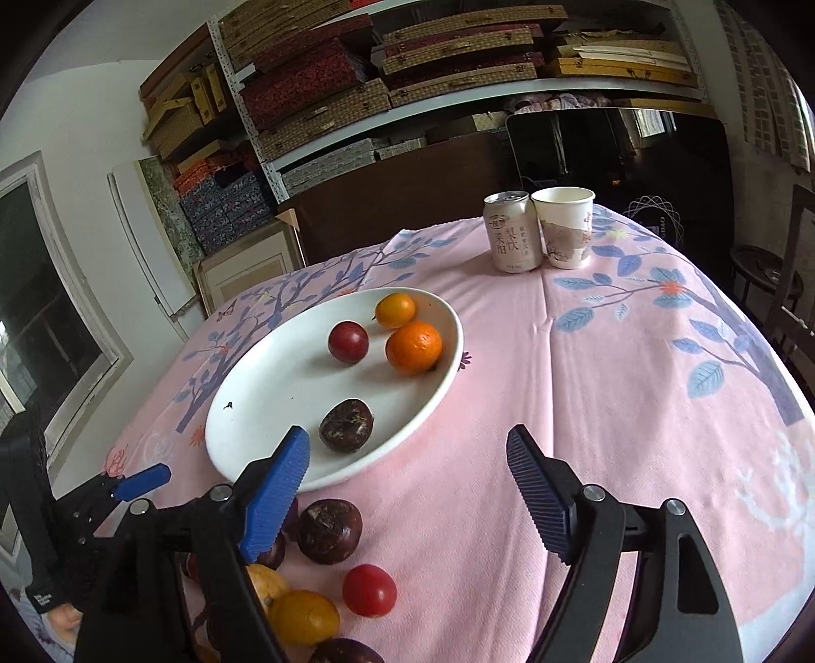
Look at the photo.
open gripper how much for the tangerine at (414, 346)?
a: 2.2 centimetres b: 9.5 centimetres c: 1.1 centimetres d: 4.6 centimetres
Answer: d
Distance, the paper cup at (564, 208) to the drink can at (510, 220)?
a: 2.0 centimetres b: 6.3 centimetres c: 3.0 centimetres d: 4.3 centimetres
Answer: b
